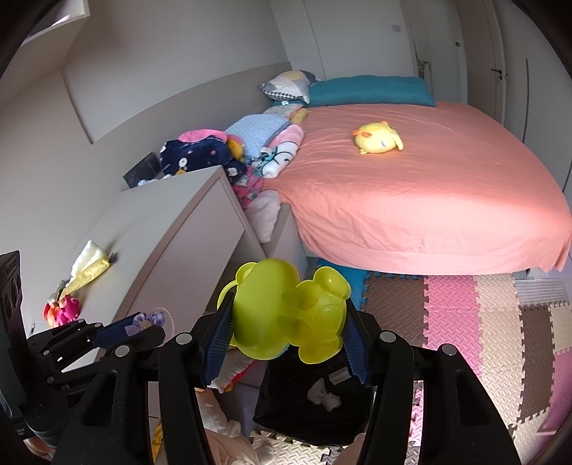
Kindly provide the distance between the bin at (315, 411) and the lime-green plastic toy at (286, 308). No need to be exact. Tell me briefly.
About 772 mm, straight-line.
Is the point at (386, 161) farther from the camera than the lime-green plastic toy at (286, 308)?
Yes.
Measure how much further back the point at (292, 66) is relative to the point at (376, 87). No need to be exact. Tell me briefly.
It's 798 mm deeper.
Please compute the straight-line distance between the point at (242, 175) and the point at (340, 417). No need to be exact. Tell me briefly.
About 920 mm, straight-line.
